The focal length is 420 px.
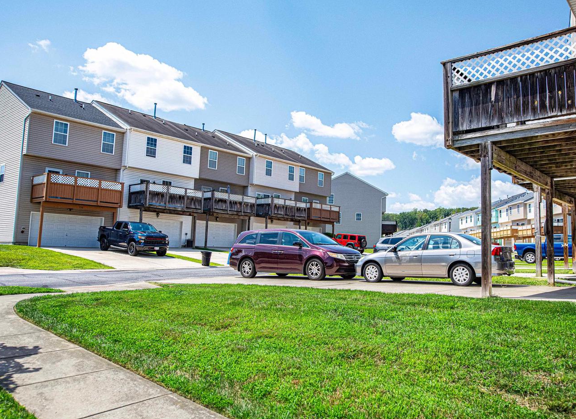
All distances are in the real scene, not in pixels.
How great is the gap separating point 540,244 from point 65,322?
46.3 ft

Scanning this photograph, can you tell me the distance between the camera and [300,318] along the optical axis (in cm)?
594

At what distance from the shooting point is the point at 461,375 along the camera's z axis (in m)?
3.68

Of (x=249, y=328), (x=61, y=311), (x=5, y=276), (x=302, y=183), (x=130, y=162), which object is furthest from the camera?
(x=302, y=183)

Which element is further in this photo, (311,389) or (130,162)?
(130,162)

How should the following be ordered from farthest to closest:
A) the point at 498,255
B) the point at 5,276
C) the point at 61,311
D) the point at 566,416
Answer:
the point at 5,276
the point at 498,255
the point at 61,311
the point at 566,416

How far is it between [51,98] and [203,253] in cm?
1833

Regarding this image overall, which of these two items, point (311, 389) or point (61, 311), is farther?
point (61, 311)

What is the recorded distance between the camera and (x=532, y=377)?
11.7 ft

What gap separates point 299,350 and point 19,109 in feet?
98.5

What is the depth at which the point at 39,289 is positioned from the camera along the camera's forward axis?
9.79m

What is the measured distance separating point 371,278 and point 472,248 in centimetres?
317

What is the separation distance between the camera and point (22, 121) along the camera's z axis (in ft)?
88.2

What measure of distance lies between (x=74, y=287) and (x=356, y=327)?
353 inches

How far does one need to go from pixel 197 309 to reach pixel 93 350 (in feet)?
6.50

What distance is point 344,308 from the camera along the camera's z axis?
260 inches

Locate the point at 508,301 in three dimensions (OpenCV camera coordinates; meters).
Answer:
(3.76, 1.58, 7.04)

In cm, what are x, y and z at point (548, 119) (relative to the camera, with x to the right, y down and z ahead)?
(522, -180, 827)

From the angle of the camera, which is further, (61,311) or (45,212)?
(45,212)

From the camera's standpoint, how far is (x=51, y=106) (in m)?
28.4

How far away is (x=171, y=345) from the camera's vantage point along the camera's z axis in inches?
191

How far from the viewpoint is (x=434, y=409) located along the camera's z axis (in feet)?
10.1

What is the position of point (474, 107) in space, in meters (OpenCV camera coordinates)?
(4.17, -2.28, 9.28)
